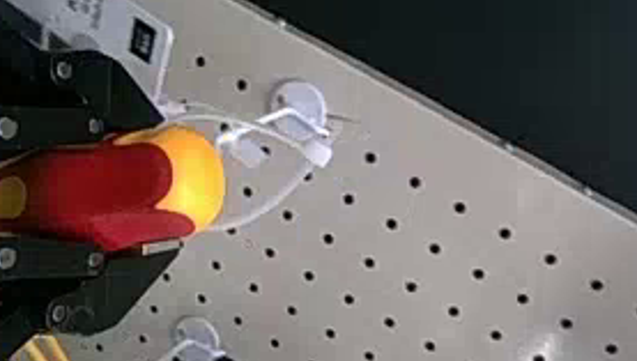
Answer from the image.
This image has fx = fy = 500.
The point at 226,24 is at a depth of 11.5in.
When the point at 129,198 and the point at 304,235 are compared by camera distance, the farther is the point at 304,235.
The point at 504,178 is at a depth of 10.2in.
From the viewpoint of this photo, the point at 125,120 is 5.3in away.
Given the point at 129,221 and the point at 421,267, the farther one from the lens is the point at 421,267.
